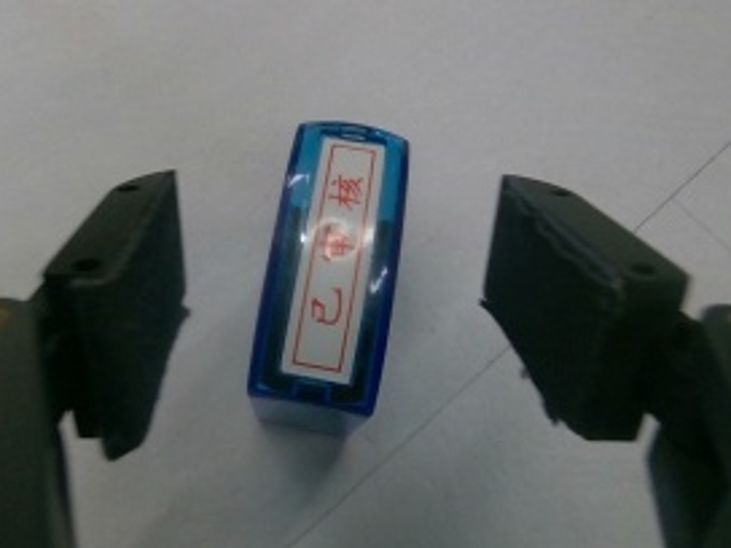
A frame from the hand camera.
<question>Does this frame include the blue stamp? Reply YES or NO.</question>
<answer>YES</answer>
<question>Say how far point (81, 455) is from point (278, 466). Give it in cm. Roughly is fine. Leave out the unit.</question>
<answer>4</answer>
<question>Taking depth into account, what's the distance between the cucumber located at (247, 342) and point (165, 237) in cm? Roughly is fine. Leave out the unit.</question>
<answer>not in the image</answer>
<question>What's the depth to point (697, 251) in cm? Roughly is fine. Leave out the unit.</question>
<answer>16</answer>
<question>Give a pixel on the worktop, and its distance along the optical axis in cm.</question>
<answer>(1, 71), 15 cm</answer>
